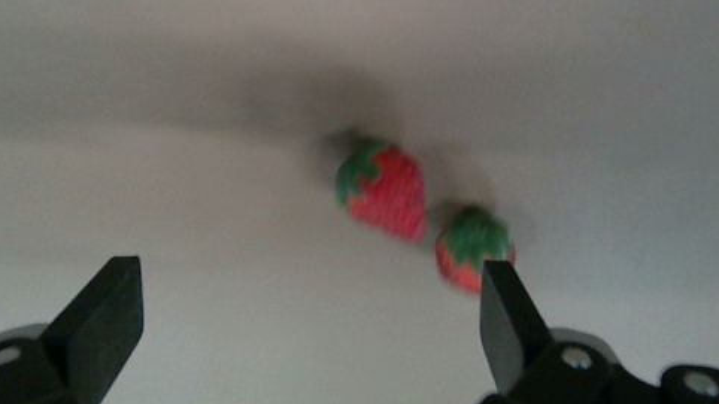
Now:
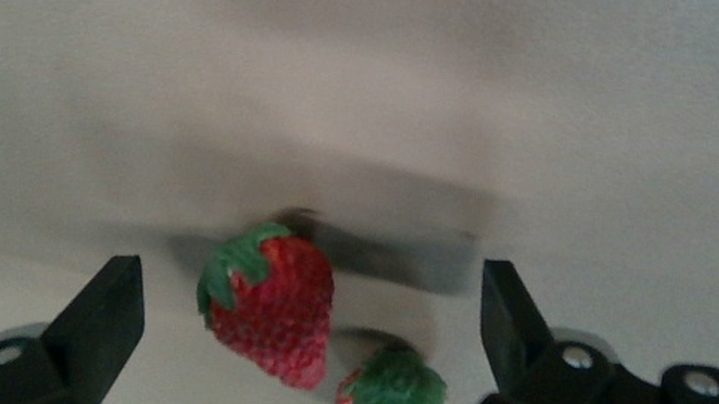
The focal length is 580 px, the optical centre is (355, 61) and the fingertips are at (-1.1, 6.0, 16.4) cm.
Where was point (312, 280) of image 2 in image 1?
[412, 174]
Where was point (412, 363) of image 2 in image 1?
[483, 216]
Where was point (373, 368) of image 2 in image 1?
[457, 224]
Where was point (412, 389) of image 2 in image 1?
[485, 233]
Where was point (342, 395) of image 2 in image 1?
[440, 244]
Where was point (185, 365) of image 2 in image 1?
[332, 242]
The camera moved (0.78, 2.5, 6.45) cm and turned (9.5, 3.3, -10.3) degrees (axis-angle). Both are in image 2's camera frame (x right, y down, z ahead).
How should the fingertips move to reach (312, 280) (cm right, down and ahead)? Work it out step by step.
Match in image 1: (412, 174)
Lens distortion: small
Without the rotation = (412, 174) rotated by (-9.5, -3.3, 10.3) degrees = (350, 283)
Disparity in x = 350 - 312 = 38 px
Pixels from centre = 350 - 355 = -5 px
Depth = (focal length * move right - pixels from centre * move ahead) / disparity = (580 * 0.78 - (-5) * 6.45) / 38 = (452.4 - (-32.25)) / 38 = 484.65 / 38 = 12.8 cm
Right of the camera = (x - centre x) * depth / focal length = (312 - 355) * 12.8 / 580 = -0.9 cm
Down from the camera = (y - centre y) * depth / focal length = (280 - 61) * 12.8 / 580 = 4.8 cm
Offset = (right, down, depth) - fingertips = (-0.9, 4.8, 12.8) - (-1.1, 6.0, 16.4) = (0.2, -1.2, -3.6) cm
Would the fingertips close on that exact spot? maybe
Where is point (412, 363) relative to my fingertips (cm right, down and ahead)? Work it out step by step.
Match in image 1: (483, 216)
Lens distortion: small
Without the rotation = (483, 216) rotated by (-9.5, -3.3, 10.3) degrees = (415, 341)
Disparity in y = 341 - 363 = -22 px
Pixels from centre = 341 - 61 = 280 px
Depth = (focal length * move down - pixels from centre * move ahead) / disparity = (580 * 2.5 - 280 * 6.45) / (-22) = (1450 - 1806) / (-22) = -356 / (-22) = 16.2 cm
Right of the camera = (x - centre x) * depth / focal length = (412 - 355) * 16.2 / 580 = 1.6 cm
Down from the camera = (y - centre y) * depth / focal length = (363 - 61) * 16.2 / 580 = 8.4 cm
Offset = (right, down, depth) - fingertips = (1.6, 8.4, 16.2) - (-1.1, 6.0, 16.4) = (2.7, 2.4, -0.2) cm
Would the fingertips close on that exact spot? no
